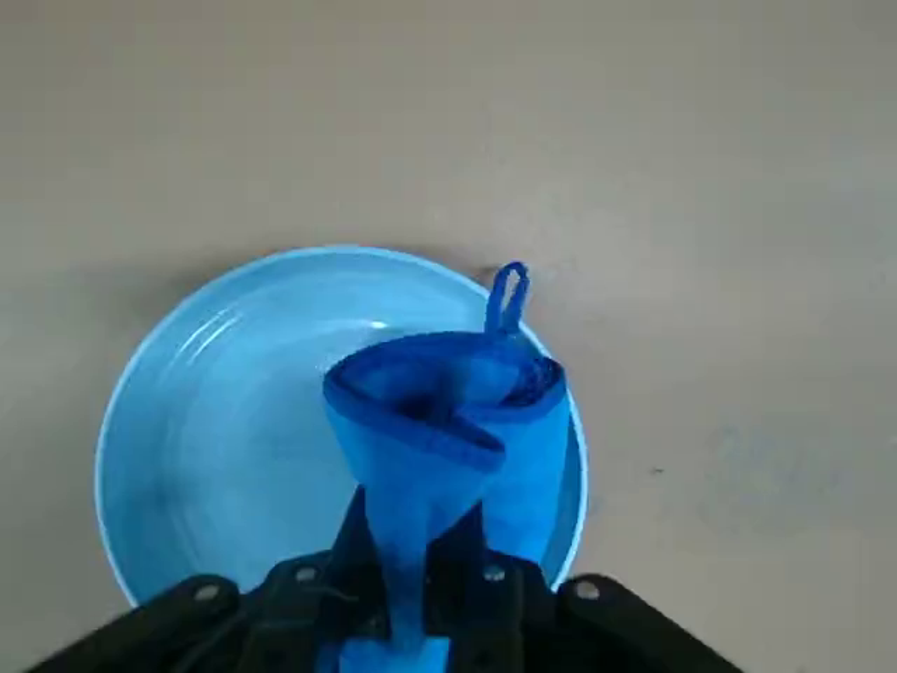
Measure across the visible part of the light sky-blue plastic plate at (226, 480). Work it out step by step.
Actual size ≈ 17.1 cm
Edges: (129, 598), (372, 248)
Size in the image = √((372 - 129)² + (598 - 248)²) = 426 px
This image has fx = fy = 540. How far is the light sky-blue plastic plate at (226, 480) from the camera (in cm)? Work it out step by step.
Distance from the camera = focal length × actual size / size in the image = 540 × 17.1 / 426 = 21.7 cm
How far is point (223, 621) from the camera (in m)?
0.09
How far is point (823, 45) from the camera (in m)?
0.24
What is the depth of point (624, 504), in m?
0.26
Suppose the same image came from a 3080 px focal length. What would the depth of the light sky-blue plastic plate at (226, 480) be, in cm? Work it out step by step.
Distance from the camera = focal length × actual size / size in the image = 3080 × 17.1 / 426 = 123.6 cm
